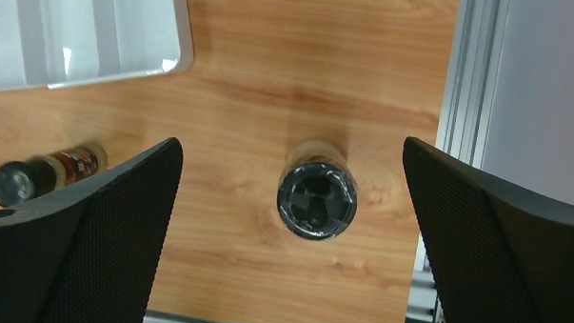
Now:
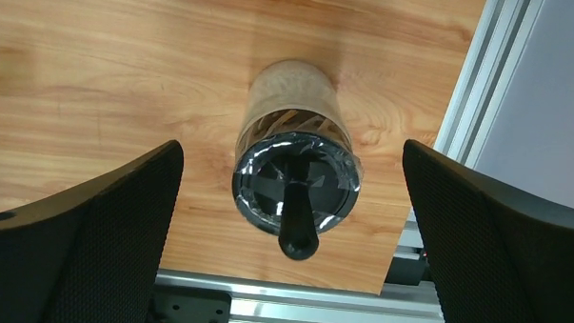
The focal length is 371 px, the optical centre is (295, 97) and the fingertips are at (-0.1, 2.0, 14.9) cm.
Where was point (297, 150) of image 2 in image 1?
[316, 173]
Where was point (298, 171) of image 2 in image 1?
[317, 188]
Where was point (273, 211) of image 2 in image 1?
[303, 218]
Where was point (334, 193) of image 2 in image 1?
[341, 205]
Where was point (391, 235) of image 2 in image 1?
[402, 288]
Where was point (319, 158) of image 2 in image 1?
[330, 180]
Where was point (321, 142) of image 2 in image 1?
[331, 169]
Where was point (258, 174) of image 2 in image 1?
[293, 191]
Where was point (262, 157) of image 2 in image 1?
[295, 178]
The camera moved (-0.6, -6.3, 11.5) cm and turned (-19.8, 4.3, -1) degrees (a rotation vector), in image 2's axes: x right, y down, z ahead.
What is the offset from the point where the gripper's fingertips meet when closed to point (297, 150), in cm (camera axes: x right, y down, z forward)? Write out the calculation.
Same point in image 1: (316, 173)
Lens distortion: small
Without the rotation = (316, 173) rotated by (19.8, -4.3, 1) degrees = (288, 43)
Parallax in y = 43 - 150 = -107 px
Pixels from centre = 43 - 97 = -54 px
Depth = (focal length × move down - pixels from centre × move ahead) / parallax = (371 × (-6.3) - (-54) × 11.5) / (-107) = (-2337.3 - (-621)) / (-107) = -1716.3 / (-107) = 16.0 cm
Right of the camera = (x - centre x) × depth / focal length = (297 - 295) × 16.0 / 371 = 0.1 cm
Down from the camera = (y - centre y) × depth / focal length = (150 - 97) × 16.0 / 371 = 2.3 cm
Offset = (right, down, depth) - fingertips = (0.1, 2.3, 16.0) - (-0.1, 2.0, 14.9) = (0.2, 0.3, 1.1) cm
Is that point where the fingertips would close? maybe
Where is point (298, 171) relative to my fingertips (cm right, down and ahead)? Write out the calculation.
Same point in image 1: (317, 188)
Lens distortion: small
Without the rotation = (317, 188) rotated by (19.8, -4.3, 1) degrees = (288, 58)
Parallax in y = 58 - 171 = -113 px
Pixels from centre = 58 - 97 = -39 px
Depth = (focal length × move down - pixels from centre × move ahead) / parallax = (371 × (-6.3) - (-39) × 11.5) / (-113) = (-2337.3 - (-448.5)) / (-113) = -1888.8 / (-113) = 16.7 cm
Right of the camera = (x - centre x) × depth / focal length = (298 - 295) × 16.7 / 371 = 0.1 cm
Down from the camera = (y - centre y) × depth / focal length = (171 - 97) × 16.7 / 371 = 3.3 cm
Offset = (right, down, depth) - fingertips = (0.1, 3.3, 16.7) - (-0.1, 2.0, 14.9) = (0.2, 1.3, 1.8) cm
Is that point where the fingertips would close? no
